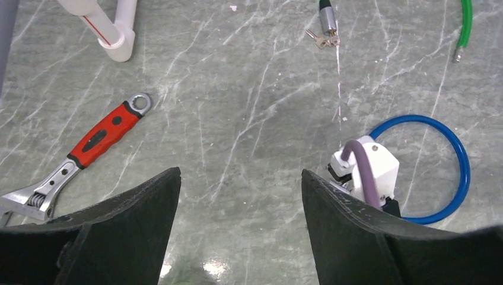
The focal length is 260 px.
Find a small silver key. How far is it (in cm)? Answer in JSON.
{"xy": [320, 41], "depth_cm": 43.1}
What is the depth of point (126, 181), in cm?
36.2
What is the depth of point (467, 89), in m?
0.452
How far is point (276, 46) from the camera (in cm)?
42.1
